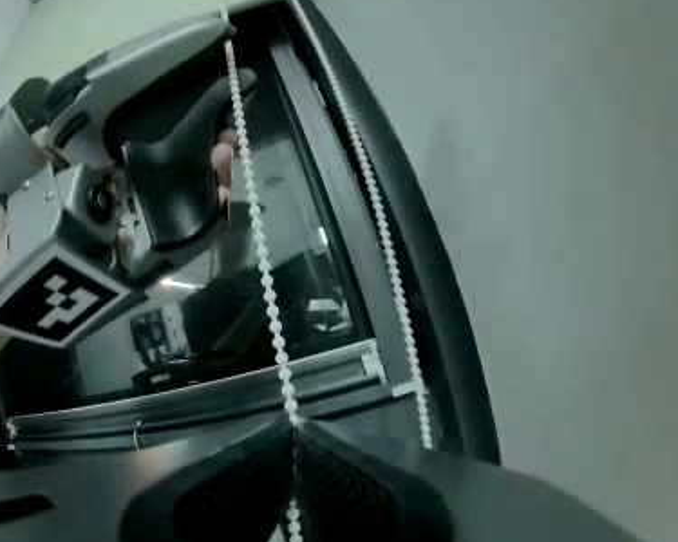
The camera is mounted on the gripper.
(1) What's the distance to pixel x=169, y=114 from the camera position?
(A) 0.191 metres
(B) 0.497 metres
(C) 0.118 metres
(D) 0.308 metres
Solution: C
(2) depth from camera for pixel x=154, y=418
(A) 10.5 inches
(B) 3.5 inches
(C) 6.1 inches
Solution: A
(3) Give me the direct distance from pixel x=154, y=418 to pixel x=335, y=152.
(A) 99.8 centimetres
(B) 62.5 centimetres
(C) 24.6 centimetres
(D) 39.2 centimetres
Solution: D
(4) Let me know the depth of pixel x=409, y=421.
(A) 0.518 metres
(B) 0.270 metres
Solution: B
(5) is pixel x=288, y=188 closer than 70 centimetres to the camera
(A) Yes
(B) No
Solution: A
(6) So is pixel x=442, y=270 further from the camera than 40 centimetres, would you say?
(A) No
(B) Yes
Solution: A
